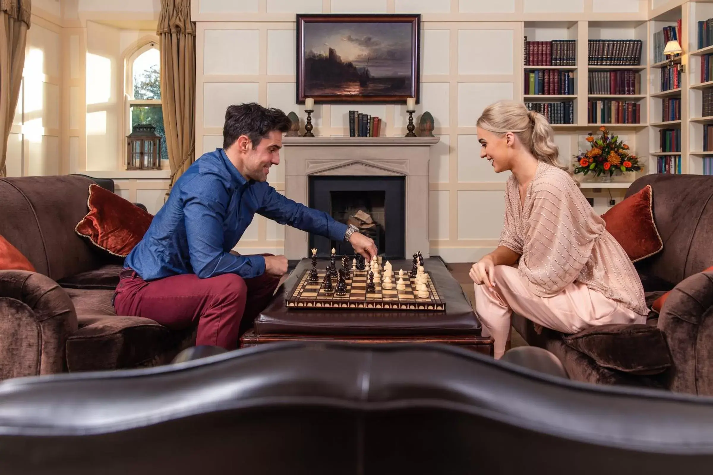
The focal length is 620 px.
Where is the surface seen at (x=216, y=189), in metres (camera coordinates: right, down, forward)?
(-0.56, -0.19, 2.45)

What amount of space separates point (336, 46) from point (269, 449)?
237 inches

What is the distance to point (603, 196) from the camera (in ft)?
21.6

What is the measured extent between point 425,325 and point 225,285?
2.45 feet

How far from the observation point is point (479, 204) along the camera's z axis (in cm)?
632

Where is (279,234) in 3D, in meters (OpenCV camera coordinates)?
(-0.80, -0.03, 6.36)

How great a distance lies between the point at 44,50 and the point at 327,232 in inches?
185

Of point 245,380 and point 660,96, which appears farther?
point 660,96

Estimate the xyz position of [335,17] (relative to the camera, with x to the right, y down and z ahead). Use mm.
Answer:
(-206, -2173, 6062)

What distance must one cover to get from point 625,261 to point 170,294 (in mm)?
1728

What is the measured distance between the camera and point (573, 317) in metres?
2.19

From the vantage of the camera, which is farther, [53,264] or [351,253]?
[351,253]

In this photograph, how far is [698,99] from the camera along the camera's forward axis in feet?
18.3

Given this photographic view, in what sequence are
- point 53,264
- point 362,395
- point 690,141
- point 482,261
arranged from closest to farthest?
point 362,395, point 482,261, point 53,264, point 690,141

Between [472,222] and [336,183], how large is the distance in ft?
4.79

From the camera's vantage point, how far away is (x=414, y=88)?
20.1 feet

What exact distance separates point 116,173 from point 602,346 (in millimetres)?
5752

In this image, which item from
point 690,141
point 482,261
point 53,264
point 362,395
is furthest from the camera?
point 690,141

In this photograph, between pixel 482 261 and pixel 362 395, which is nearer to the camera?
pixel 362 395

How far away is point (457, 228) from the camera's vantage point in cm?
636

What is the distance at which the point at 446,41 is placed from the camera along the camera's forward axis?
6184mm

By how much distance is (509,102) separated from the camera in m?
2.60

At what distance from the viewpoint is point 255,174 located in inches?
106
